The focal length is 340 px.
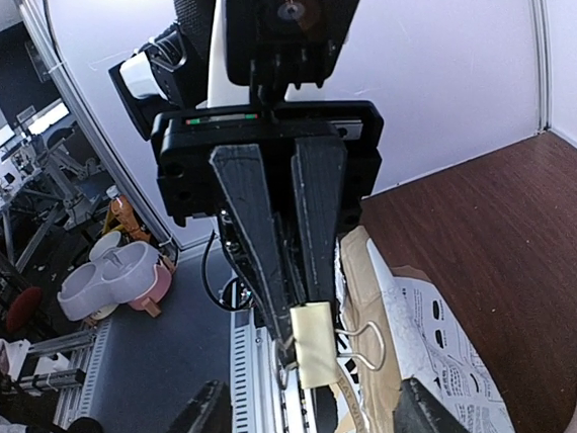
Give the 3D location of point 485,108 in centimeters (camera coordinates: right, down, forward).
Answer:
(45.9, -25.3, 68.7)

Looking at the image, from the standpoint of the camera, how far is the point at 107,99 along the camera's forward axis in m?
0.607

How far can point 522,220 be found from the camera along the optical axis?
519 mm

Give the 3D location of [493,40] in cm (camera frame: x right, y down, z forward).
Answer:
(44.9, -39.0, 59.6)

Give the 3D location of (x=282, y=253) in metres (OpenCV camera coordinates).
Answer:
(-0.002, 0.013, 0.116)

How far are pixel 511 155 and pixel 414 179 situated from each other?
0.243 metres

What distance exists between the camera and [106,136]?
25.56 inches

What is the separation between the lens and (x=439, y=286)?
1.628ft

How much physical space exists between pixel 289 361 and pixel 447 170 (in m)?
0.712

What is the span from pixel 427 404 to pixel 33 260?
415.9cm

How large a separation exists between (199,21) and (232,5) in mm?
119

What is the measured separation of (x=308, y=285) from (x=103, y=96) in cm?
67.9

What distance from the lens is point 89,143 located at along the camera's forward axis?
2.090 feet

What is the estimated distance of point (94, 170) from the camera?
1.152m

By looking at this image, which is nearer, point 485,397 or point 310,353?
point 310,353

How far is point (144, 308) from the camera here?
673mm

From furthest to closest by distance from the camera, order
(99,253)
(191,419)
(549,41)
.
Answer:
(99,253), (549,41), (191,419)

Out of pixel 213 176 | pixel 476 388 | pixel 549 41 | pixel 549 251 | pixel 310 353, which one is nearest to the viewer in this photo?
pixel 310 353

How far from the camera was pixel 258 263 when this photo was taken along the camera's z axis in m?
0.110

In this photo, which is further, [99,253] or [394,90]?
[99,253]

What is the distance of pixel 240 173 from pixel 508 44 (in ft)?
2.620

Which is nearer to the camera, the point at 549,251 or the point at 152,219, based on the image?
the point at 549,251

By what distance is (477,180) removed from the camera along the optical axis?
643 millimetres
